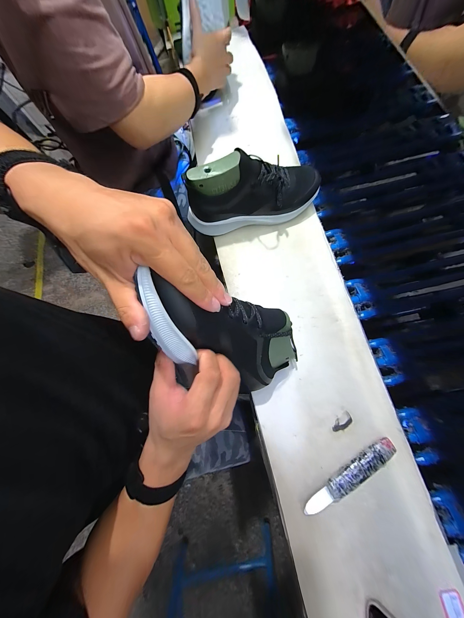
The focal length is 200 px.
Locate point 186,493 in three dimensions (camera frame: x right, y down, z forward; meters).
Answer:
(-0.209, 0.851, 0.933)

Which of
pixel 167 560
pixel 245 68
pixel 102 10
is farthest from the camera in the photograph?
pixel 167 560

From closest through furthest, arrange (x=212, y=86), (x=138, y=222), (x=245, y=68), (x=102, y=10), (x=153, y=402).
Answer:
(x=138, y=222)
(x=153, y=402)
(x=102, y=10)
(x=212, y=86)
(x=245, y=68)

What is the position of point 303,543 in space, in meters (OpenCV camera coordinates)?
(0.105, 0.343, 0.295)

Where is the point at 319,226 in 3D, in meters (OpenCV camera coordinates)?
(0.191, -0.180, 0.442)

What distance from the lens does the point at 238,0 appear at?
64.1cm

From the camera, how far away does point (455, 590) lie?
0.898 feet

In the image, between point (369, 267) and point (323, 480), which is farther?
point (369, 267)

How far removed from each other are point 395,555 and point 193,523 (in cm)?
94.0

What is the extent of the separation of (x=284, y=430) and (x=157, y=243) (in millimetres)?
350

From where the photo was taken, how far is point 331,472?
0.315 meters

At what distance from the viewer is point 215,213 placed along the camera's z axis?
0.392m

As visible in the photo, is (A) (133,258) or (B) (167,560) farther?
(B) (167,560)

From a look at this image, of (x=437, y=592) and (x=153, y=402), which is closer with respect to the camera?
(x=153, y=402)

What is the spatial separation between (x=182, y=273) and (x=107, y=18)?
0.461 metres

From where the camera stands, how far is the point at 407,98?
0.575 m

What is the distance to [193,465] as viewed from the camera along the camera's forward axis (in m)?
0.436

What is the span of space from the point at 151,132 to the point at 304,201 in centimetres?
33.3

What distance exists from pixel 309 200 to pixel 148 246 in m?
0.402

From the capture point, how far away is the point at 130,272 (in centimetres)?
16.3

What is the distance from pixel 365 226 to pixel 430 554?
0.594m

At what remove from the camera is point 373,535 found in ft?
0.960

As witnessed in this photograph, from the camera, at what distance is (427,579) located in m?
0.281
